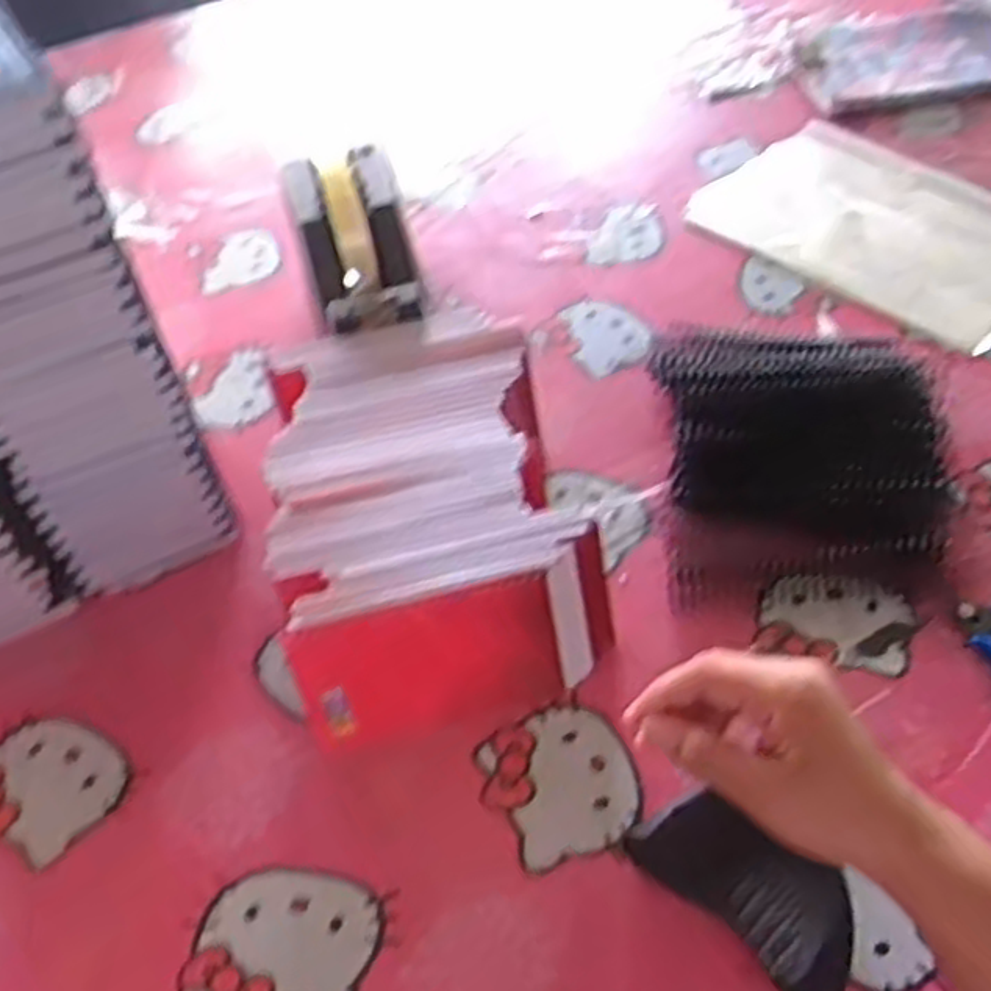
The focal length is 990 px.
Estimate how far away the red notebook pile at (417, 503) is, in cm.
55.9
